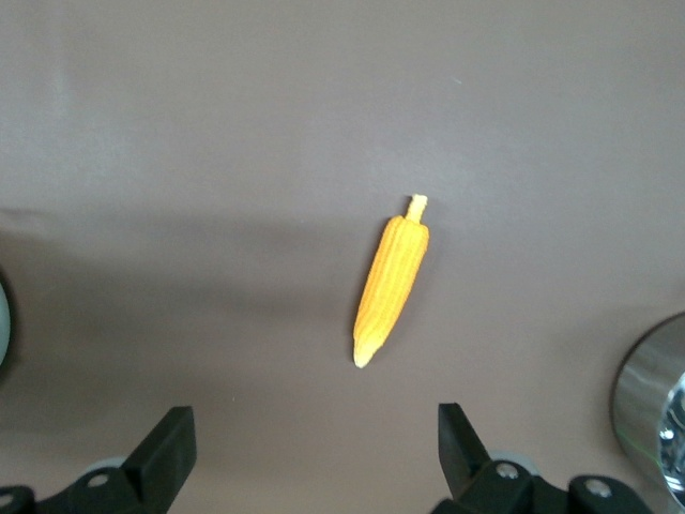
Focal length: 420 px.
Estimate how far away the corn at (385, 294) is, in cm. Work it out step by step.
Physical size ~ 21.0 cm
Edges: (359, 367), (421, 195)
Size in the image = sqrt((421 - 359)**2 + (367 - 195)**2) = 183 px
Distance = focal length * physical size / size in the image = 420 * 21.0 / 183 = 48.2 cm
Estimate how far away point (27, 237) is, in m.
0.502
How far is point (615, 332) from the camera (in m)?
0.495
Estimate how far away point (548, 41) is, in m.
0.455
